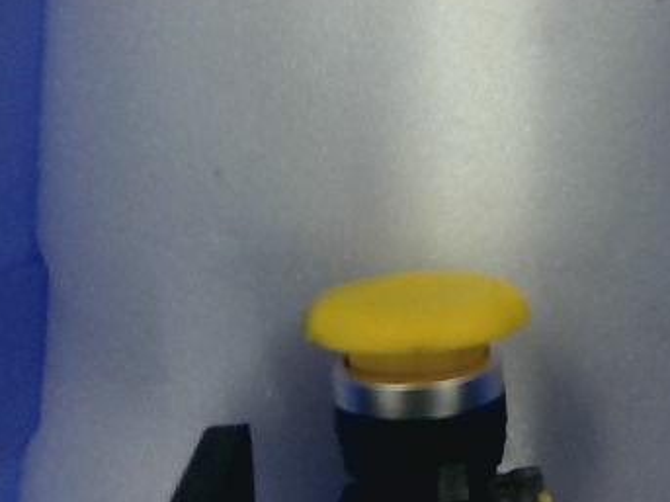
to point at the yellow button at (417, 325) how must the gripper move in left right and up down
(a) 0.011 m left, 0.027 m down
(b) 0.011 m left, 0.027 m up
(b)
